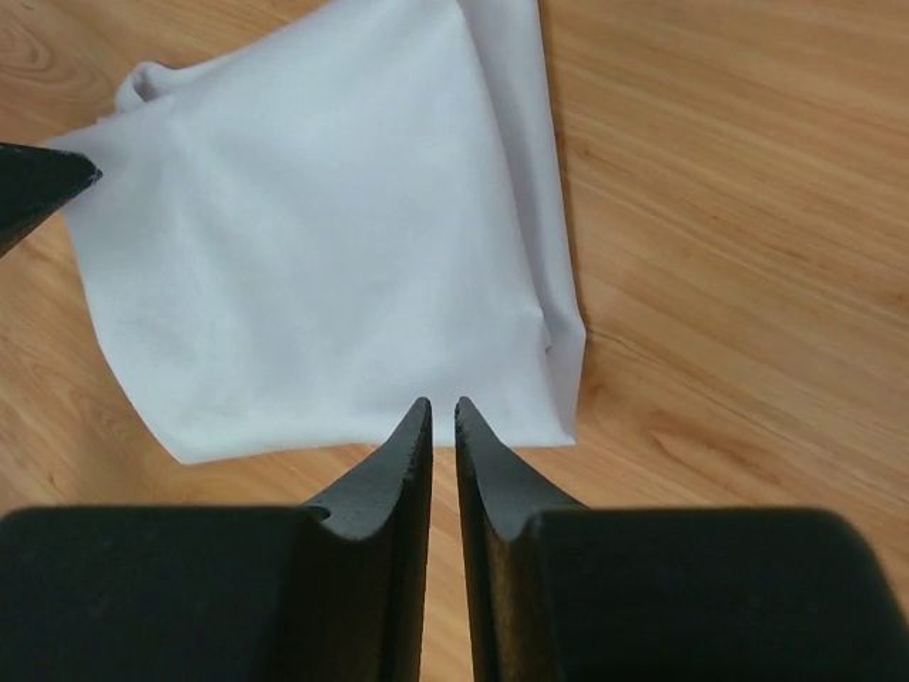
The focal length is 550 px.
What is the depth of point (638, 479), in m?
0.224
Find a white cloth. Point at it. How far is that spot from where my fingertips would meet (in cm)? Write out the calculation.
Where the fingertips would meet: at (444, 414), depth ≈ 14.9 cm
White cloth: at (320, 240), depth ≈ 23.7 cm
Forward = object depth − fingertip depth = 23.7 − 14.9 = 8.8 cm
Right of the fingertips ≈ -5.4 cm
Down from the fingertips ≈ -6.2 cm
Distance = √(forward² + right² + down²) = √(8.8² + (-5.4)² + (-6.2)²) = 12.0 cm
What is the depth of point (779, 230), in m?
0.188
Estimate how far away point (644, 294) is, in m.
0.211
